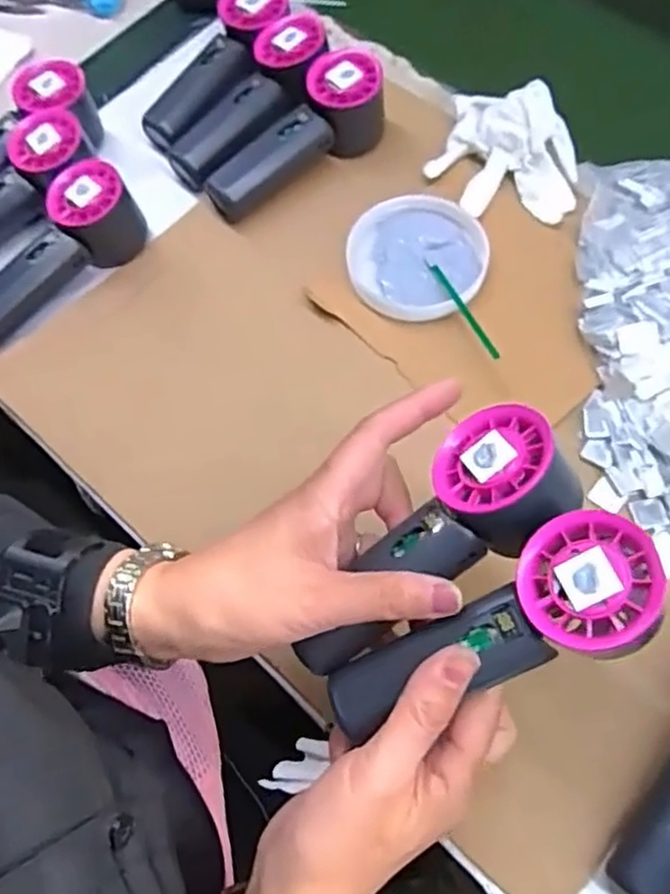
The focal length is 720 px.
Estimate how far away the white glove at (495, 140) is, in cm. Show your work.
Opposite edges: (423, 169), (577, 168)
True size: about 11.6 cm
Size in the image = sqrt((577 - 423)^2 + (169 - 168)^2) = 154 px
Depth = focal length * true size / size in the image = 720 * 11.6 / 154 = 54.2 cm
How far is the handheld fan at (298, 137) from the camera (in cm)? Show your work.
Opposite edges: (379, 58), (228, 223)
True size: about 17.1 cm
Size in the image = sqrt((379 - 228)^2 + (223 - 58)^2) = 224 px
Depth = focal length * true size / size in the image = 720 * 17.1 / 224 = 55.0 cm
